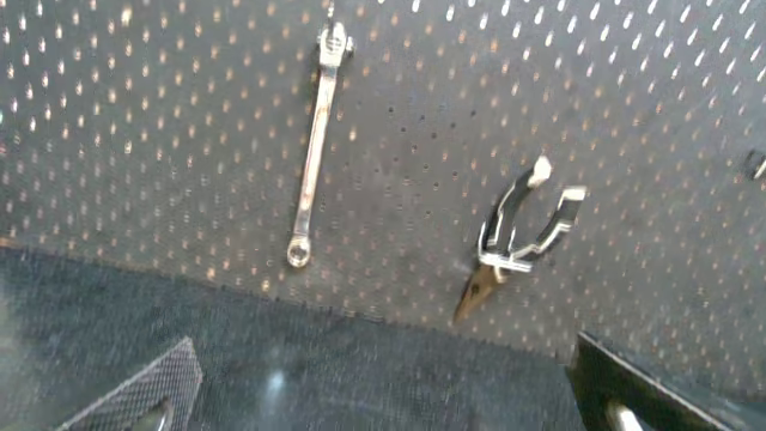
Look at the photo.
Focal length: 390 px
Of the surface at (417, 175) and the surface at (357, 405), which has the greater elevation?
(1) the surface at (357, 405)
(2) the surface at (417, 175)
(2)

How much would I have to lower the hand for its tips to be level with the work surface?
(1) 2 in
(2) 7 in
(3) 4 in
(2)

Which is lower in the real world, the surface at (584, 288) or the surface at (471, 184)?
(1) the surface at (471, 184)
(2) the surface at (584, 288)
(2)

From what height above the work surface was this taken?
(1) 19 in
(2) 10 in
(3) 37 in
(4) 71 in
(2)

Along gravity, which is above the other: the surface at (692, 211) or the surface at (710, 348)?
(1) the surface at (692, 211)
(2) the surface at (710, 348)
(1)

